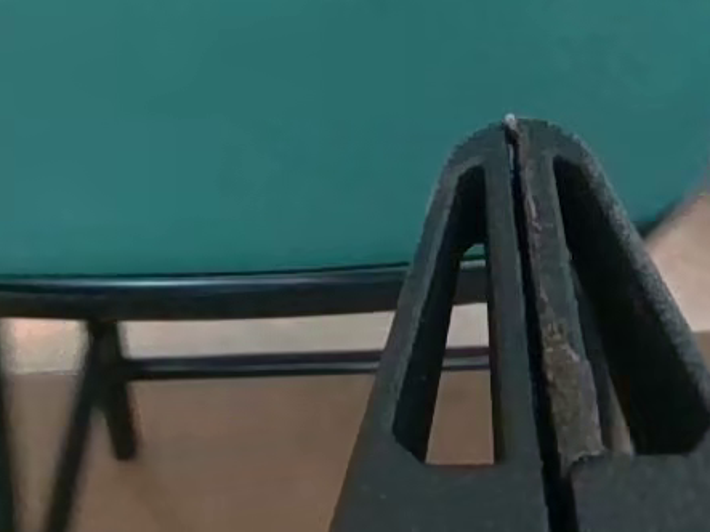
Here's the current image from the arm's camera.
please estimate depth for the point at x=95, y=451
about 97.6 centimeters
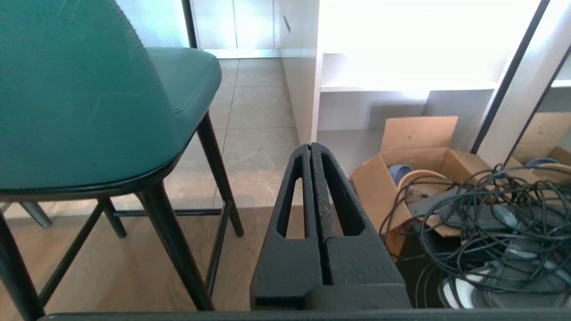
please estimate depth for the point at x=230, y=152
about 131.6 centimeters
